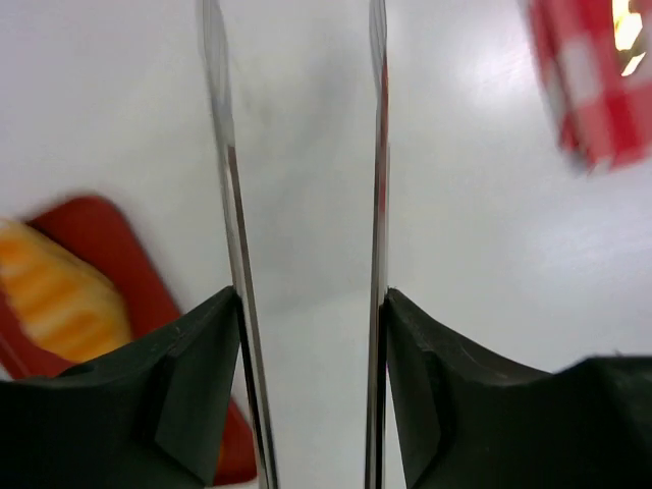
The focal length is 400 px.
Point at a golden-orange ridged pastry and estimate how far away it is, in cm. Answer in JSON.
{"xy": [56, 295], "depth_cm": 30.8}
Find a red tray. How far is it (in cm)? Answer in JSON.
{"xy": [113, 239], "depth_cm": 31.3}
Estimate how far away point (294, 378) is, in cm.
33.3
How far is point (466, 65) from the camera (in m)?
0.22
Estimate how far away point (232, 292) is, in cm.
13.6
